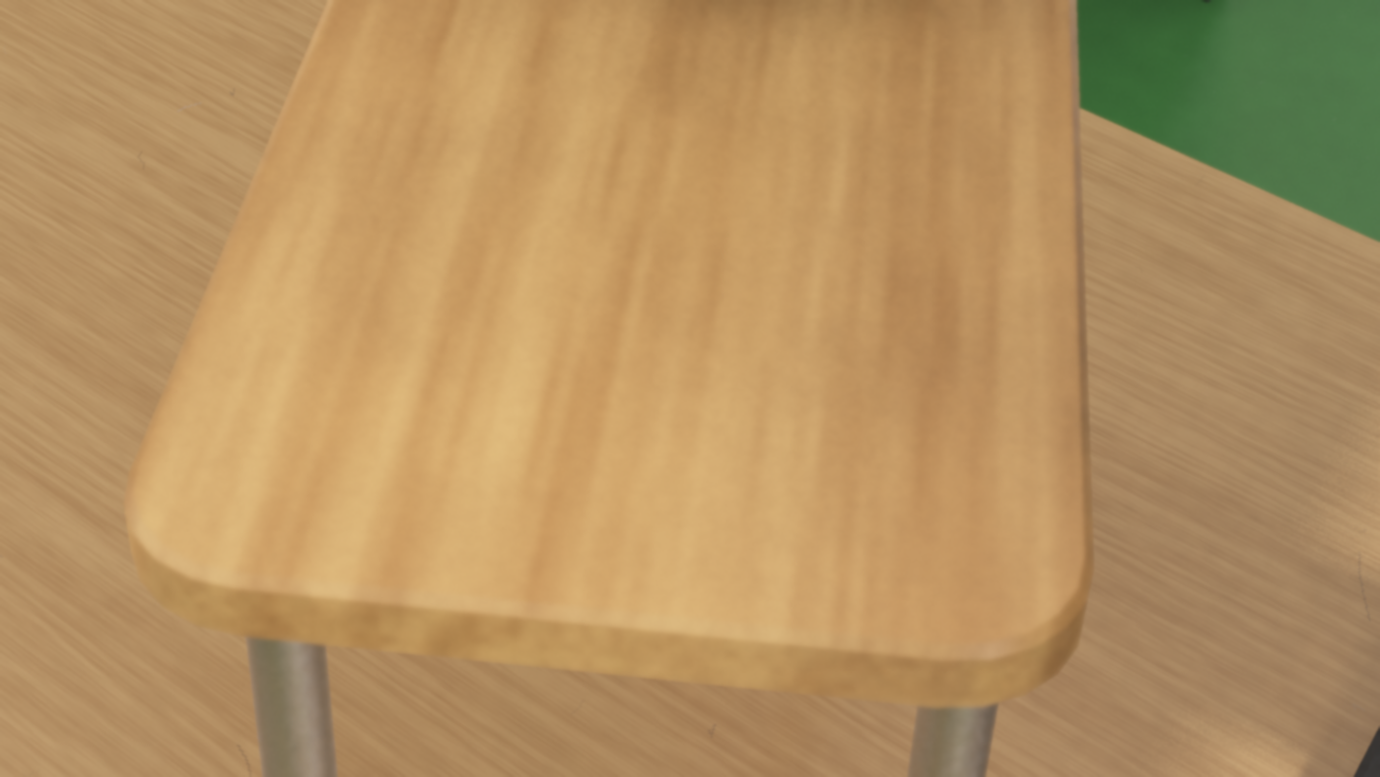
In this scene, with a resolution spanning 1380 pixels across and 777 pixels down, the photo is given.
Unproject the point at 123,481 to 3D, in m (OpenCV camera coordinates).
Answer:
(-0.125, 0.021, 0.535)

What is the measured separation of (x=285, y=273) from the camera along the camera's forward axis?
24.4 cm

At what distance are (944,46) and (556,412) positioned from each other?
7.9 centimetres

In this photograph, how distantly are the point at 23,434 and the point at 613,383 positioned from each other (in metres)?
0.344

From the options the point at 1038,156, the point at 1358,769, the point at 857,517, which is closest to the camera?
the point at 857,517

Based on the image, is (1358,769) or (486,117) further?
(1358,769)

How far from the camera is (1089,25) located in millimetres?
2386

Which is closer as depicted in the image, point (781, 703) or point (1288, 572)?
point (781, 703)

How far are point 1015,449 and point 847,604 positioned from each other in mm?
27

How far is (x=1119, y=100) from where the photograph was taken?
2.286 m

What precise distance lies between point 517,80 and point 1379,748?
275 millimetres

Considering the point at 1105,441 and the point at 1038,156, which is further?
the point at 1105,441

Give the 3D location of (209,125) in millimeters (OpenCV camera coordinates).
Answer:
(-127, -69, 641)

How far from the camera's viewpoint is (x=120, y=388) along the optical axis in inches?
22.00

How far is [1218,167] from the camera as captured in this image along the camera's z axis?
7.242 feet

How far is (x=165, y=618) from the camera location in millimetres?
504

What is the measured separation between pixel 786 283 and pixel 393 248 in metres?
0.040

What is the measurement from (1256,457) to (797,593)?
1.190 ft

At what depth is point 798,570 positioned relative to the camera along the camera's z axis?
214mm

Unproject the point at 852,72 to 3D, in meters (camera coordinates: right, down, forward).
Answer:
(0.018, -0.036, 0.276)

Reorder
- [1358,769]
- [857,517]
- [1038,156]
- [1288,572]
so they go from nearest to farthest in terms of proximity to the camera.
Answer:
[857,517] < [1038,156] < [1358,769] < [1288,572]

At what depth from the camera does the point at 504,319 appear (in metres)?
0.240

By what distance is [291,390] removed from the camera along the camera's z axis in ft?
0.756
